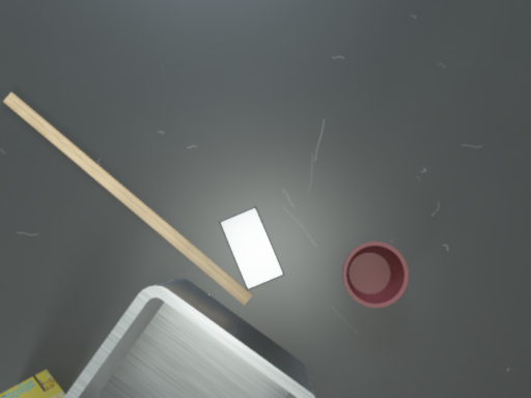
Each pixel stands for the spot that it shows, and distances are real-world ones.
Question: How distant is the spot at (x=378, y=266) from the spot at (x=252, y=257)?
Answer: 0.166 meters.

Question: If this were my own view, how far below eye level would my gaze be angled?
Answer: 85°.

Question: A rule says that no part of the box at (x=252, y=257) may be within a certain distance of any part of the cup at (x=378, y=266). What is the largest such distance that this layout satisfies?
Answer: 0.043 meters.

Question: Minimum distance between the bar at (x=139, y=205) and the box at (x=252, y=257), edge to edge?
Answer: 0.010 meters.

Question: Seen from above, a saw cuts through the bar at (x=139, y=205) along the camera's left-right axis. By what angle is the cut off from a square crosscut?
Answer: 49°.

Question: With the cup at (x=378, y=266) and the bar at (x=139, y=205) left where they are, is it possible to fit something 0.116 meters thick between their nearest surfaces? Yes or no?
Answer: No.

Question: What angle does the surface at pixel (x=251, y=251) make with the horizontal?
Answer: 0°.

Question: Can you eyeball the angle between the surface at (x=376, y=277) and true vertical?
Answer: 90°.

